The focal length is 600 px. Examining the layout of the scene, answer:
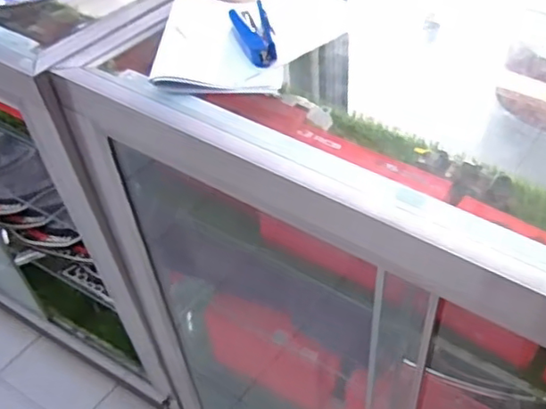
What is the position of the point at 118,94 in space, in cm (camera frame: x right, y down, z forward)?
(-18.7, -13.4, 78.9)

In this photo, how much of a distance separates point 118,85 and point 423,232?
0.446m

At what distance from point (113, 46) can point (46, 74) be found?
3.81 inches

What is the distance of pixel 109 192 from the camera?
0.943 metres

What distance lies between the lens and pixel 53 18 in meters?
1.303

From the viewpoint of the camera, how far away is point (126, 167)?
35.14 inches

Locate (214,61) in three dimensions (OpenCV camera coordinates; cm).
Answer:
(-6.9, -17.8, 78.2)

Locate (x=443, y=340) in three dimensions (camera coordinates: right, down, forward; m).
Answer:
(0.204, 0.163, 0.681)

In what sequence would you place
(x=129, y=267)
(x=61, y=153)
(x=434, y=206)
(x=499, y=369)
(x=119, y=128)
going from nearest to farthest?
(x=434, y=206)
(x=499, y=369)
(x=119, y=128)
(x=61, y=153)
(x=129, y=267)

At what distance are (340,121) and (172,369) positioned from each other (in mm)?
719

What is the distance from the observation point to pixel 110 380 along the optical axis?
5.657 ft

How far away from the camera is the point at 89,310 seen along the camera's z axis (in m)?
1.689

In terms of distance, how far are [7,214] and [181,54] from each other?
1001 millimetres

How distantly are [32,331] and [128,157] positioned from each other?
47.16 inches

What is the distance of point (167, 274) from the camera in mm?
1093

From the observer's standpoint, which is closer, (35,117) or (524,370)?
(524,370)

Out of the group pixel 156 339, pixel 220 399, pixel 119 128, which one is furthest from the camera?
pixel 220 399

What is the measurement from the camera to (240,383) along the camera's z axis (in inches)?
62.72

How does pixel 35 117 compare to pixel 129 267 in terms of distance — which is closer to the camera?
pixel 35 117

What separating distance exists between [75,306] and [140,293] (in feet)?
2.044

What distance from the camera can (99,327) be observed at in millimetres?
1609

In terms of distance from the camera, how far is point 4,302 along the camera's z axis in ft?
6.297

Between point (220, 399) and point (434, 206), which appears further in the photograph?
point (220, 399)
